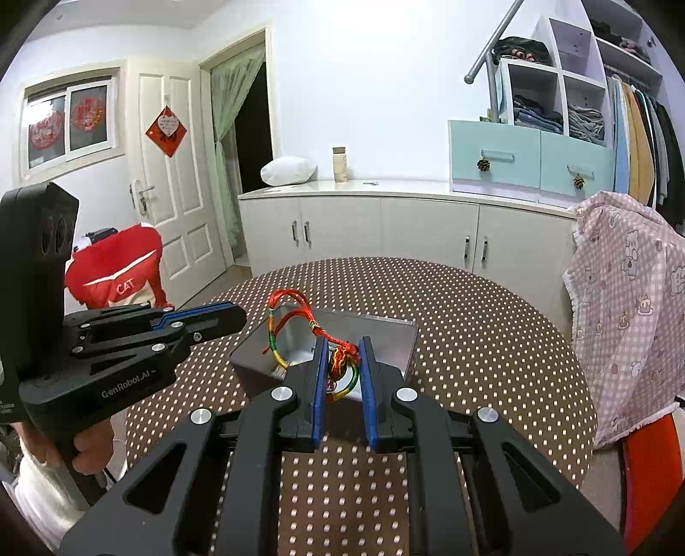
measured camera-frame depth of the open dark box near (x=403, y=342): 0.207 metres
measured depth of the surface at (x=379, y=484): 0.152 metres
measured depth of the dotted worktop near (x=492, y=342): 0.276 metres
